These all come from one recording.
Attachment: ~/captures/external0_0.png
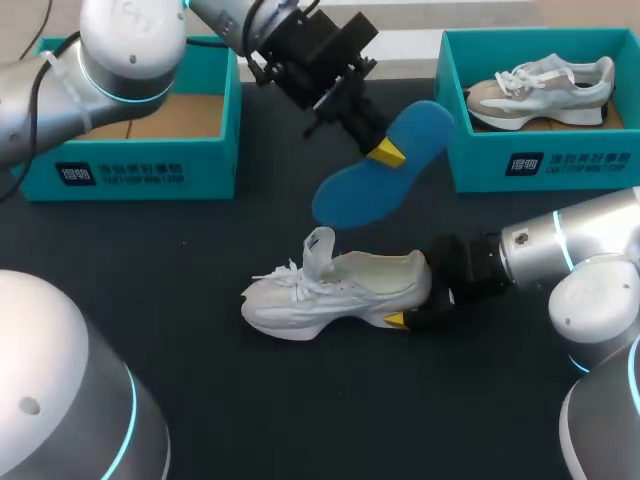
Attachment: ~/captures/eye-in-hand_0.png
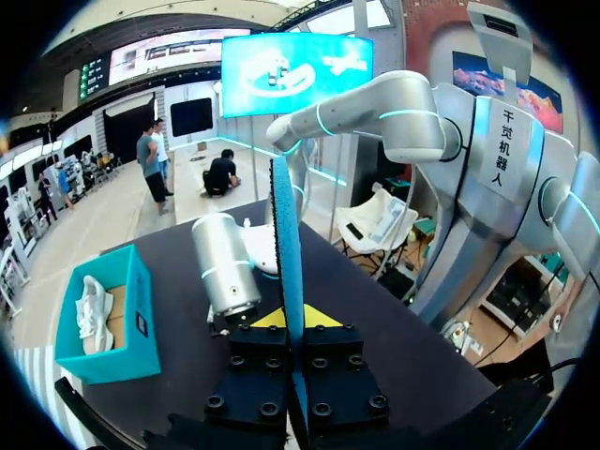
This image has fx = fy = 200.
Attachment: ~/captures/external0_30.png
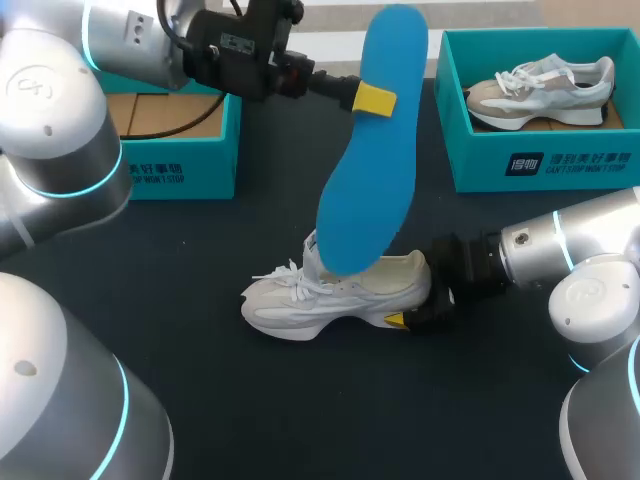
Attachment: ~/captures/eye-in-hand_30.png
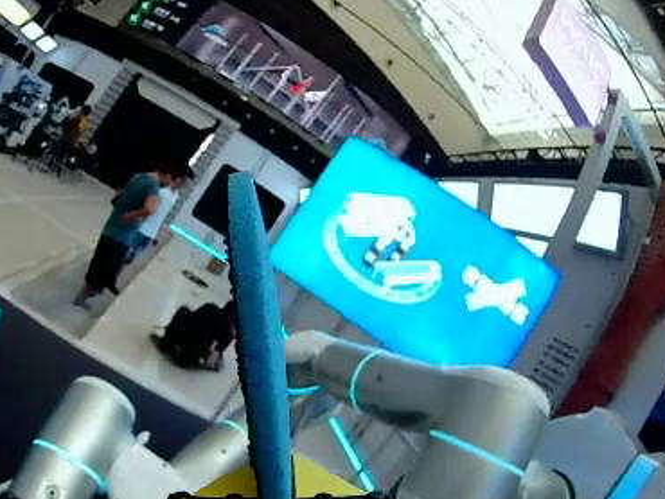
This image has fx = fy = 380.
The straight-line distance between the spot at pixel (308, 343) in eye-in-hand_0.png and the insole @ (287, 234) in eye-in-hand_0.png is 5 centimetres.
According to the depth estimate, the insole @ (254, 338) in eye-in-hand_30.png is 8 centimetres from the camera.
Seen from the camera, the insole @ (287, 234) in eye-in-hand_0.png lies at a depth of 8 centimetres.
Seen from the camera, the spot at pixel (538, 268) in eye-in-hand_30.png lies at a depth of 134 centimetres.
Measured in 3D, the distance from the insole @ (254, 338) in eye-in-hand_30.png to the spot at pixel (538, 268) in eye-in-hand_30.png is 150 centimetres.
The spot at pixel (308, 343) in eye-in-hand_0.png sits 7 centimetres from the camera.
